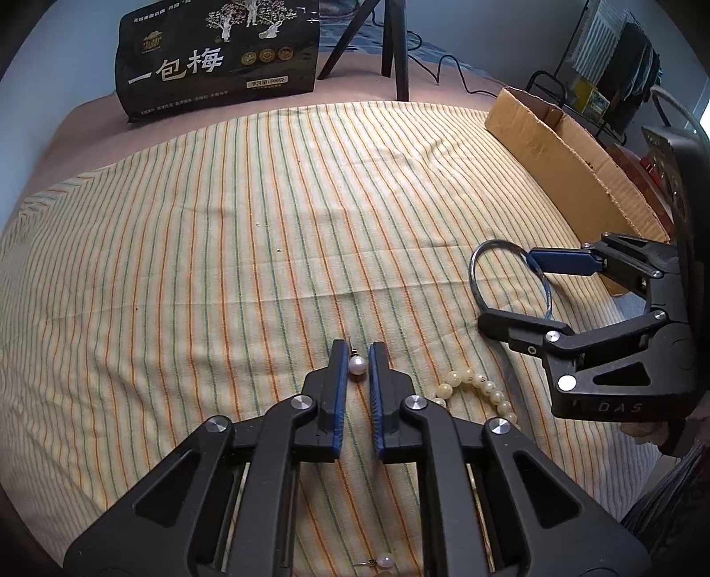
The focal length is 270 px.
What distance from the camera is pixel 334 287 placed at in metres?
0.139

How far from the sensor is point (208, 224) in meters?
0.147

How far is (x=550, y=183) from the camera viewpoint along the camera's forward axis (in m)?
0.215

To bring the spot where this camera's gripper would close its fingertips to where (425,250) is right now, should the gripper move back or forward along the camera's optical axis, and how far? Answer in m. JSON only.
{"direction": "forward", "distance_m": 0.029}

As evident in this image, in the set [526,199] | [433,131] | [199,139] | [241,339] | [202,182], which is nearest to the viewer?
[241,339]

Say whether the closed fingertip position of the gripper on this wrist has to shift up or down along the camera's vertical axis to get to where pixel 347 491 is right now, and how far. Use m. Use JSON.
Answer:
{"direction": "down", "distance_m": 0.057}

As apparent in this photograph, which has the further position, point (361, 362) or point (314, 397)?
point (361, 362)

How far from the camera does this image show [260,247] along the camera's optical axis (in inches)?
5.68

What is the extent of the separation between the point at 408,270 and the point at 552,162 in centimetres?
20.4

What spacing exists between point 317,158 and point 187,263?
0.395ft

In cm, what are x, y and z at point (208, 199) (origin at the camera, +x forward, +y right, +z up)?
(15.7, -9.7, 5.4)

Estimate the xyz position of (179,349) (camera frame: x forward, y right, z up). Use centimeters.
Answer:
(10.9, -8.5, -3.4)

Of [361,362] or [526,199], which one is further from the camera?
[526,199]

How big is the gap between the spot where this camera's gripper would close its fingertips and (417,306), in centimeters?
4.0

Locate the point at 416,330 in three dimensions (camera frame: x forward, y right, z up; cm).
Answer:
(13.4, 3.0, -2.5)

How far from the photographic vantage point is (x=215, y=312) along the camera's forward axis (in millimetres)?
122

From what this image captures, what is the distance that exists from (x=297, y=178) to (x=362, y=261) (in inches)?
3.10

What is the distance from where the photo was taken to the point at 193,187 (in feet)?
0.525

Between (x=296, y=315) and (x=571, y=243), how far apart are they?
0.245 meters

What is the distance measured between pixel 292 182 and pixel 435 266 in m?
0.108

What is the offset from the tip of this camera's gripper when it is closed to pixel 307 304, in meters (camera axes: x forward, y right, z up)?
(0.002, -0.023, 0.023)

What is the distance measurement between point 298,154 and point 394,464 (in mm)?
209

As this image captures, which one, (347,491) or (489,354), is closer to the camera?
(347,491)

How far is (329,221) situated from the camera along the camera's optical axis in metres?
0.160

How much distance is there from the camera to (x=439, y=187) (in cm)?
19.3

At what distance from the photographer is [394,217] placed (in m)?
0.169

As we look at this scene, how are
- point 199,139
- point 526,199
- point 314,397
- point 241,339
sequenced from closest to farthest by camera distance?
point 314,397 < point 241,339 < point 199,139 < point 526,199
